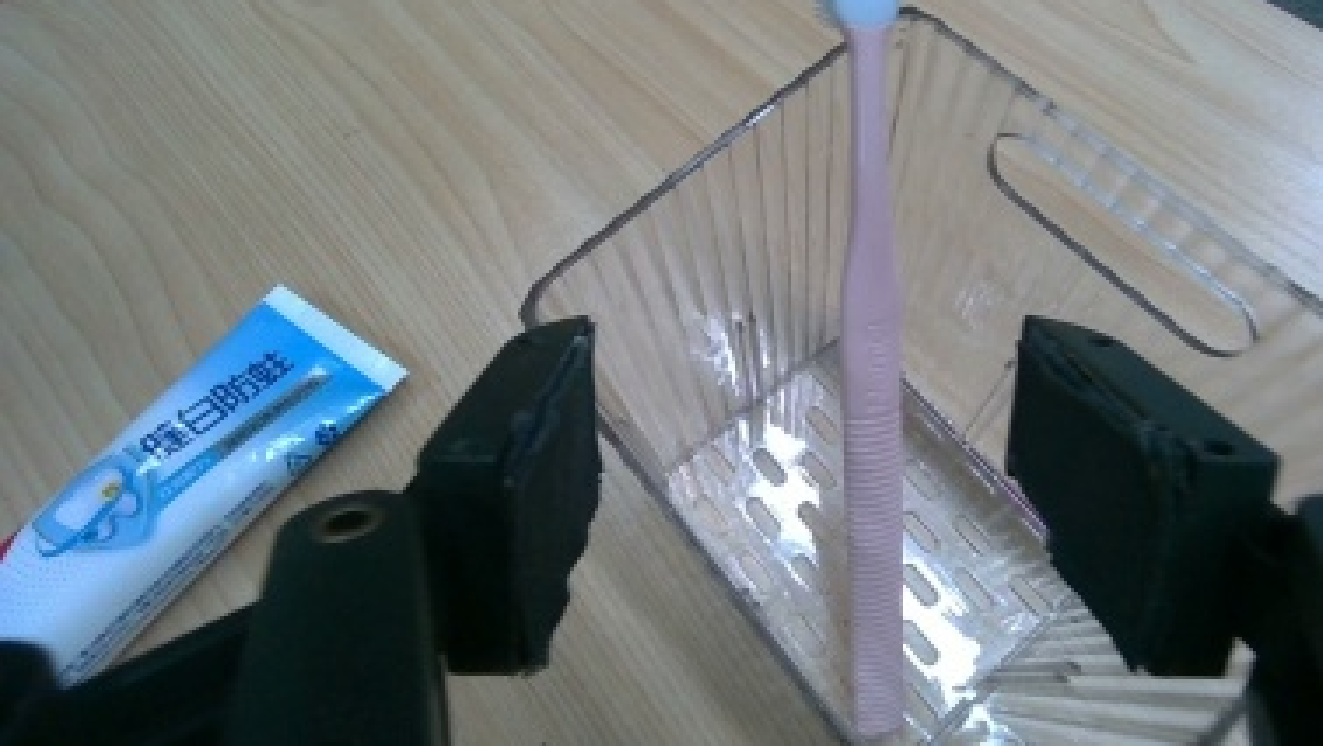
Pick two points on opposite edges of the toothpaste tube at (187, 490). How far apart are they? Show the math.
Physical span ≈ 4.4 cm
Edges: (127, 427), (232, 536)
Span in pixels = √((232 − 127)² + (536 − 427)²) = 151 px
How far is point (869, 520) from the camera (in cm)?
15.8
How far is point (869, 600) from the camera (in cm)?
16.5
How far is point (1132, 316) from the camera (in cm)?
13.5
